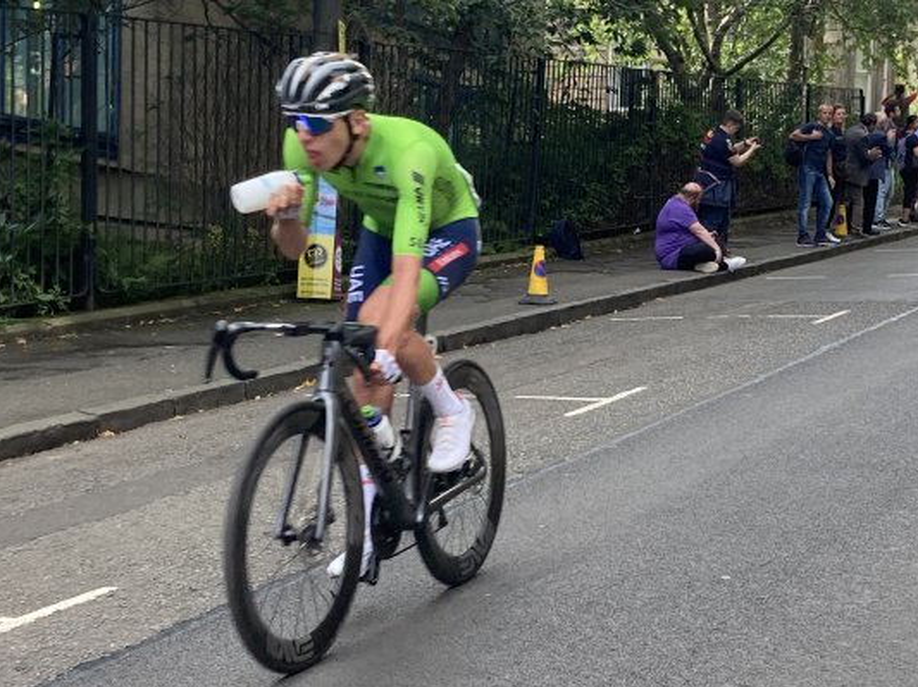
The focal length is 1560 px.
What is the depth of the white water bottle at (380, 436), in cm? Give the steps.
Opposite edges: (368, 405), (394, 458)
Physical span ≈ 19.8 cm
Span in pixels = √((394 − 368)² + (458 − 405)²) = 59 px
Distance from the camera = focal length × physical span / span in pixels = 1560 × 19.8 / 59 = 523.5 cm
